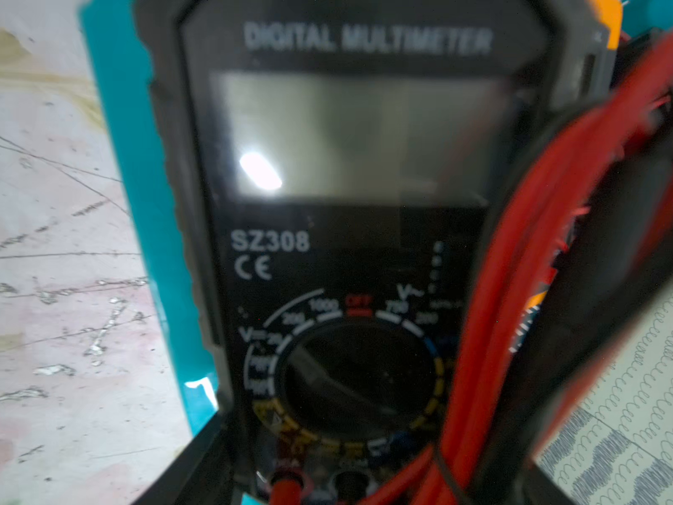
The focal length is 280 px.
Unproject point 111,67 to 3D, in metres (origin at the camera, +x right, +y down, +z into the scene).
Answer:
(-0.058, -0.045, 0.075)

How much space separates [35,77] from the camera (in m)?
0.14

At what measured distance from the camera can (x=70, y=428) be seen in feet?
0.64

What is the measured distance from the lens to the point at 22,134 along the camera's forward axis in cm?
14.8

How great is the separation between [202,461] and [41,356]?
18.5 centimetres

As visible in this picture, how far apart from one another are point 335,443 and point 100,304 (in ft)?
0.60

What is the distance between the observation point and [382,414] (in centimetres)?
6.5

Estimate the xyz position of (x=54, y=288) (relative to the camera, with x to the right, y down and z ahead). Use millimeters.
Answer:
(-161, 19, 170)

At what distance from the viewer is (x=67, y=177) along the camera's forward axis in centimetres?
15.9

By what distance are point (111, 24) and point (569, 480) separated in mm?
768

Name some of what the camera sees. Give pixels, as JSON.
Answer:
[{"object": "black multimeter", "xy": [343, 245]}]

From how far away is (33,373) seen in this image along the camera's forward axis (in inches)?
6.98

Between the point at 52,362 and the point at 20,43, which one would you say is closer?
the point at 20,43

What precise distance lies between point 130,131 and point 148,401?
0.20m

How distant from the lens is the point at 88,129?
0.513 feet

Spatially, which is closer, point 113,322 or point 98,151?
point 98,151

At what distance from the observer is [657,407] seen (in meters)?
0.46

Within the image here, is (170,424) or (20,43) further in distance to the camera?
(170,424)
